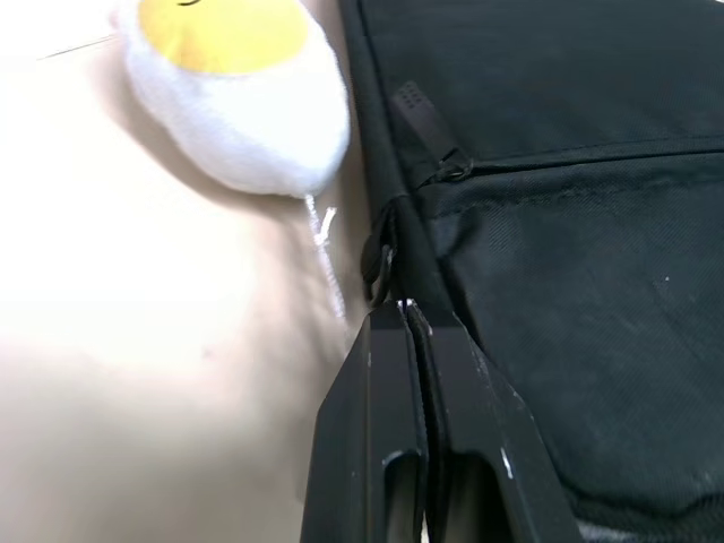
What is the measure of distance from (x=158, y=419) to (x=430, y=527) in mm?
67

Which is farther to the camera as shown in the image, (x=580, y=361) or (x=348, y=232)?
(x=348, y=232)

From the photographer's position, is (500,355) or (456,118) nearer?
(500,355)

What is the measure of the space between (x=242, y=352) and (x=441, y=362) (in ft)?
0.206

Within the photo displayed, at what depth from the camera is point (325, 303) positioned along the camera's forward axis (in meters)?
0.127

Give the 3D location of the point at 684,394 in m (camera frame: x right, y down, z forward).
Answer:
(0.066, 0.025, 0.089)

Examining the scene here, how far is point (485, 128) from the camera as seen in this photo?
12.8 cm

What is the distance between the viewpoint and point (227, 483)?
9.6 cm

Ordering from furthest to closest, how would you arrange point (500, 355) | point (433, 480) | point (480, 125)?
point (480, 125) → point (500, 355) → point (433, 480)

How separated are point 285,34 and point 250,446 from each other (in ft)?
0.339

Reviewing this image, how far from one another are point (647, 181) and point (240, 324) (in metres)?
0.120

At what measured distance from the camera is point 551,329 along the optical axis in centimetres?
9.7

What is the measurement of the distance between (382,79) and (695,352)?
11.5 cm

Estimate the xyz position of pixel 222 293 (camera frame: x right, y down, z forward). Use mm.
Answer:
(-39, 6, 123)

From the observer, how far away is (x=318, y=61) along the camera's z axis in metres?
0.119

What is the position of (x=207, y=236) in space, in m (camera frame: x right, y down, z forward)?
(-0.046, -0.010, 0.132)

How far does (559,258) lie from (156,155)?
0.127 m

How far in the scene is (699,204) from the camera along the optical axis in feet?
0.411

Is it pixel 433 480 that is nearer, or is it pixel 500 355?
pixel 433 480

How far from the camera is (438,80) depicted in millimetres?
143

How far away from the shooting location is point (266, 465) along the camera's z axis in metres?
0.100

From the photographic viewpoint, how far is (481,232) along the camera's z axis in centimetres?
11.0

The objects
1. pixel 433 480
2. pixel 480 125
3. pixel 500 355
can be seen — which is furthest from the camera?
pixel 480 125
